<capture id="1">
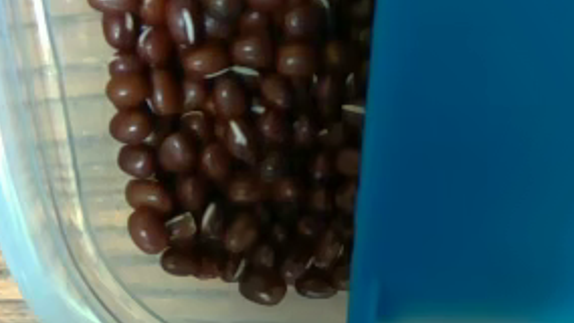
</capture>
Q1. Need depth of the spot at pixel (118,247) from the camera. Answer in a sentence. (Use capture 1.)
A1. From the lens, the spot at pixel (118,247) is about 0.164 meters away.

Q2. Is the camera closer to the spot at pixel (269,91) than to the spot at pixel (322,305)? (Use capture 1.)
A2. Yes

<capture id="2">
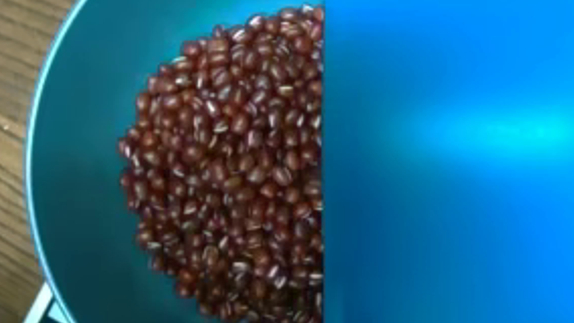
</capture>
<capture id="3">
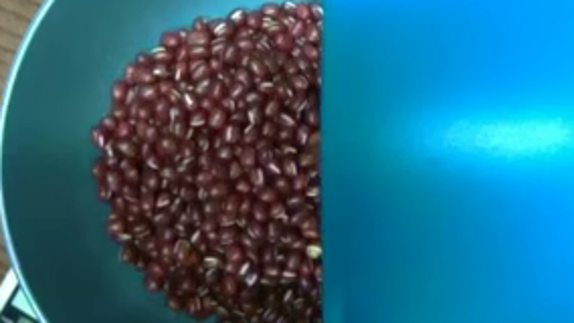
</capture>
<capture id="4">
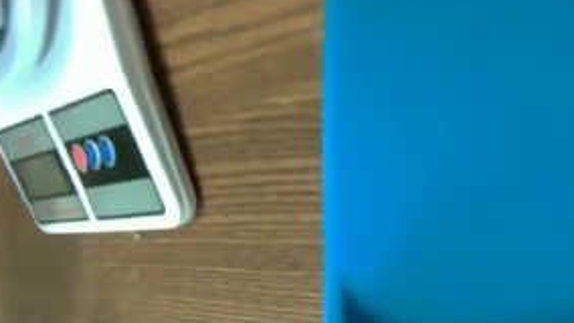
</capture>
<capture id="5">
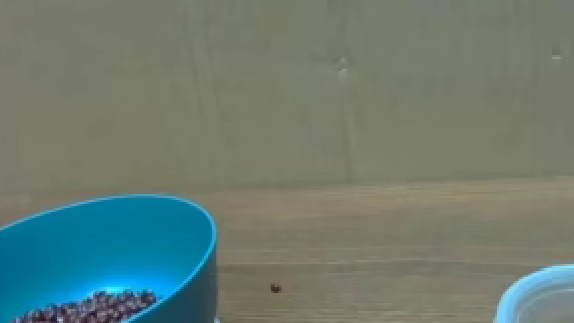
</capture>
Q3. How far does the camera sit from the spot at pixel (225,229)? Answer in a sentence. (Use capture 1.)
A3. The spot at pixel (225,229) is at a depth of 0.119 meters.

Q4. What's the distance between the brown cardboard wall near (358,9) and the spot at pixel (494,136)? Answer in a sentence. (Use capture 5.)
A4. The distance separating the brown cardboard wall near (358,9) and the spot at pixel (494,136) is roughly 0.169 meters.

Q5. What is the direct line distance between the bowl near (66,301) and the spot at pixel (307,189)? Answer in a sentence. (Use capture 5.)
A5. The bowl near (66,301) and the spot at pixel (307,189) are 0.290 meters apart.

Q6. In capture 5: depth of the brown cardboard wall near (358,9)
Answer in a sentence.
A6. The brown cardboard wall near (358,9) is at a depth of 0.593 meters.

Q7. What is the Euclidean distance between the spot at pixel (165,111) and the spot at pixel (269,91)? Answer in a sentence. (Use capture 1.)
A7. From the spot at pixel (165,111) to the spot at pixel (269,91) it is 0.018 meters.

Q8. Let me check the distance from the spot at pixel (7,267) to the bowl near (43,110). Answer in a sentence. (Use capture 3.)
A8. A string stretched from the spot at pixel (7,267) to the bowl near (43,110) would measure 0.116 meters.

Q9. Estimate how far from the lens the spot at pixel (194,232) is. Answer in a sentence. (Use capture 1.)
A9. By my estimate, the spot at pixel (194,232) is 0.119 meters from the camera.

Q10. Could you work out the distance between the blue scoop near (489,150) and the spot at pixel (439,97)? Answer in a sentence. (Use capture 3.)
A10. The segment joining the blue scoop near (489,150) and the spot at pixel (439,97) has a length of 0.010 meters.

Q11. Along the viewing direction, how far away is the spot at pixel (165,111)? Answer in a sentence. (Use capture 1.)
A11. Measured from the camera, the spot at pixel (165,111) is 0.116 meters away.

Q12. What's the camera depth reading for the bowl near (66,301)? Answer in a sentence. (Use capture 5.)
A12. The bowl near (66,301) lies at roughly 0.425 meters from the camera.

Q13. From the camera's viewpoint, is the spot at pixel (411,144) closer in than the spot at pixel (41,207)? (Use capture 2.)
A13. Yes

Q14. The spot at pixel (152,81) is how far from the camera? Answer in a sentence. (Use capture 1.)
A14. The spot at pixel (152,81) appears at a camera distance of 0.117 meters.

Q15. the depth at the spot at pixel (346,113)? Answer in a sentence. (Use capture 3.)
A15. From the lens, the spot at pixel (346,113) is about 0.084 meters away.

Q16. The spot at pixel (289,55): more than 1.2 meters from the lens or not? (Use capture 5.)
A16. No

